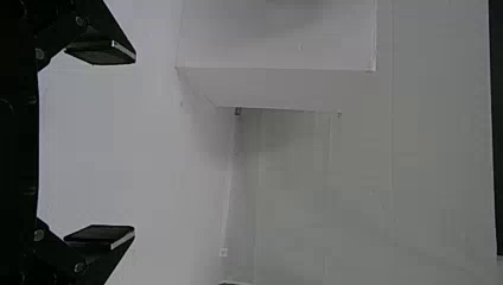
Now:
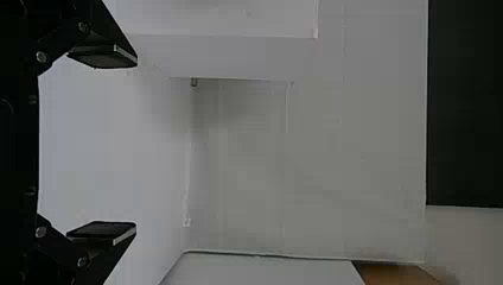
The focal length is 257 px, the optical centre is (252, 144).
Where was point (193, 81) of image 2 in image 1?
[238, 110]
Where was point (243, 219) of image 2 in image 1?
[282, 253]
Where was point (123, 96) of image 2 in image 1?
[175, 126]
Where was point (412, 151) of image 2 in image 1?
[475, 191]
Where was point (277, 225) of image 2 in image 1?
[317, 263]
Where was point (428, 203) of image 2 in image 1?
[499, 253]
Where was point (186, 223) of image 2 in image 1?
[223, 253]
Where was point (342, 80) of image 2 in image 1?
[391, 111]
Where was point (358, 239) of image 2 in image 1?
out of view
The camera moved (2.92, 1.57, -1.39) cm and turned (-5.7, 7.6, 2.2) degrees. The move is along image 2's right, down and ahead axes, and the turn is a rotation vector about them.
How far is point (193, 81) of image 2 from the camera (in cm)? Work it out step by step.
Same point in image 1: (238, 110)
Lens distortion: small
Without the rotation = (238, 110) rotated by (5.7, -7.6, -2.2) degrees = (201, 84)
Parallax in x = 201 - 193 = 8 px, too small to triangulate
Depth by eye: about 105.2 cm
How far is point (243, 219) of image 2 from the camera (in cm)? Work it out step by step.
Same point in image 1: (282, 253)
Lens distortion: small
Without the rotation = (282, 253) rotated by (5.7, -7.6, -2.2) degrees = (251, 223)
Parallax in x = 251 - 243 = 8 px, too small to triangulate
Depth by eye: about 103.0 cm
